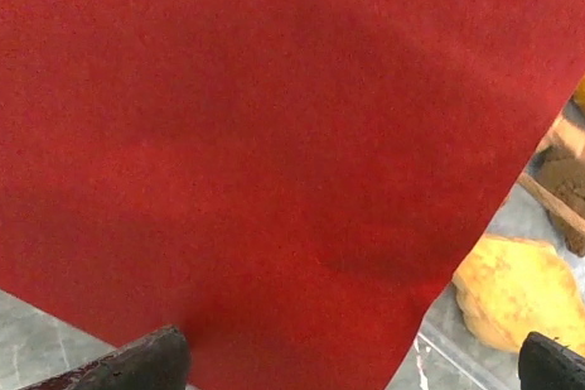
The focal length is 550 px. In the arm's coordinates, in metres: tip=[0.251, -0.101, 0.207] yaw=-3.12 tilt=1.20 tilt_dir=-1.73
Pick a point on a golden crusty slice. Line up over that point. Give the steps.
Golden crusty slice: at (513, 278)
Going straight down, the gripper lands at: (223, 385)
Error right in the picture ≈ 0.176 m
Error up in the picture ≈ 0.075 m
Picture right, in the arm's axes = (cos(yaw), sin(yaw)) = (cos(-3.12), sin(-3.12)) = (-1.000, -0.022)
Picture up, in the arm's axes = (-sin(yaw), cos(yaw)) = (0.022, -1.000)
Move = error right * picture right + error up * picture up = 0.176 * (-1.000, -0.022) + 0.075 * (0.022, -1.000) = (-0.174, -0.079) m
Target = tip + move = (0.251, -0.101) + (-0.174, -0.079) = (0.077, -0.180) m
Length of the move = sqrt((-0.174)^2 + (-0.079)^2) = 0.191 m
Lined up to begin with (within 0.02 m)? 0.191 >= 0.02, so no
